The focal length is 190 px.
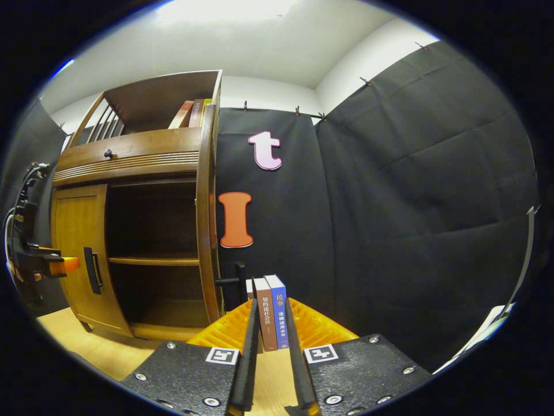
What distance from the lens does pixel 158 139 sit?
388 mm

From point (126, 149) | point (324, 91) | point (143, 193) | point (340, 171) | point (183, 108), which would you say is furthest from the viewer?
point (324, 91)

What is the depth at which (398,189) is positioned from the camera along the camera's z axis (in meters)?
0.663

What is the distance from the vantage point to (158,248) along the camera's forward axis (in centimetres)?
68.5

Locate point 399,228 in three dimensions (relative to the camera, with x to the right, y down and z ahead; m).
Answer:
(0.510, 0.092, 0.643)

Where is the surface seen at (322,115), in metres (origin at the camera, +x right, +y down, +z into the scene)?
(0.370, -0.830, 1.263)

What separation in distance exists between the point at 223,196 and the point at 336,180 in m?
0.672

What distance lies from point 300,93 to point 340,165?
171.2 cm

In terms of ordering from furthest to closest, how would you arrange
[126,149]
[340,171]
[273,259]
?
[340,171] → [273,259] → [126,149]

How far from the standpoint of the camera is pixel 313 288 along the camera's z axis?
934mm

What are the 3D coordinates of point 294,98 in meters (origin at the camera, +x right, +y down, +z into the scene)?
(0.245, -1.549, 1.927)

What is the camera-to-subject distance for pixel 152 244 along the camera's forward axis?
0.678m

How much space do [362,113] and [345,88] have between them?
3.773 ft

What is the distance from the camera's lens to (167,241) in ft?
2.317

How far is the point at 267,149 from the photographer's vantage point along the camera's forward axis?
107.5 cm

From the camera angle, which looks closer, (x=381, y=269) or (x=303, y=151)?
(x=381, y=269)

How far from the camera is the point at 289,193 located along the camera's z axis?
103.6 centimetres

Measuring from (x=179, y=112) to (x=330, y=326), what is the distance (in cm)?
85.7

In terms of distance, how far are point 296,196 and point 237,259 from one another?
1.680ft

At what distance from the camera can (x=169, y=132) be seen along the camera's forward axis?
15.83 inches

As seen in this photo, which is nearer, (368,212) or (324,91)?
(368,212)

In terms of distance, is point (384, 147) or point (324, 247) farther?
point (324, 247)

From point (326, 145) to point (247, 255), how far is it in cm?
94.9
